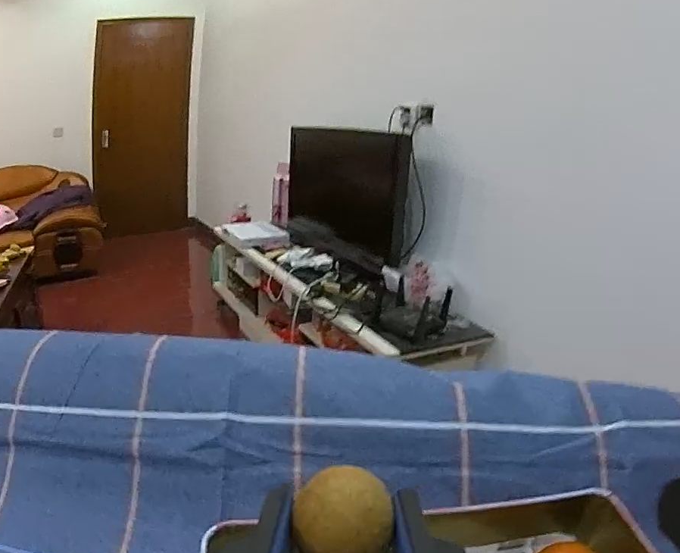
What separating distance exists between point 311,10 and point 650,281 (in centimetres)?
205.7

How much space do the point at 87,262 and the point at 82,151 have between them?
4.450 ft

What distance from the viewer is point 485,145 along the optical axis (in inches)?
52.35

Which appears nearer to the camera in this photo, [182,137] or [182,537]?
[182,537]

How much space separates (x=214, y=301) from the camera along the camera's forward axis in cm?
267.8

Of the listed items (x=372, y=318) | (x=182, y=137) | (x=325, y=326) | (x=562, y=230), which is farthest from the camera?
(x=182, y=137)

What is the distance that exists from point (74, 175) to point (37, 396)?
3.752 metres

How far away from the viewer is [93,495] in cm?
20.7

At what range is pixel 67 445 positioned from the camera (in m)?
0.221

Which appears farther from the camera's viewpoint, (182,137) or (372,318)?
(182,137)

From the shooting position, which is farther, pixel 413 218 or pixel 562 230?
pixel 413 218

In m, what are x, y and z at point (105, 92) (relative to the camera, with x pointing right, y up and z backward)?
(-2.026, 1.758, -3.555)

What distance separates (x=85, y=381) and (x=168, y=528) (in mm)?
103

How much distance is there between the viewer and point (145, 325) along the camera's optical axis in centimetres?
229.9

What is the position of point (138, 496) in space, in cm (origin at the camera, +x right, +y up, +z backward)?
(-10.9, -11.2, -21.0)

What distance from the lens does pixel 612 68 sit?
36.61 inches

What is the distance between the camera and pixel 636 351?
0.938m

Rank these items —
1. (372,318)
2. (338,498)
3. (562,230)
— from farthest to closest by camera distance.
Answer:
(372,318), (562,230), (338,498)

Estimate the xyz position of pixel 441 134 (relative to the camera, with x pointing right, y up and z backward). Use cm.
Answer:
(33.1, 49.0, -149.2)

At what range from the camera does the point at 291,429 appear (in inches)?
9.20

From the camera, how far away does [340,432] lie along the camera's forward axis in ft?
0.764

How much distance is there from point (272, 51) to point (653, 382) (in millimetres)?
2576

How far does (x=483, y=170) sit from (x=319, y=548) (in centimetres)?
138.3
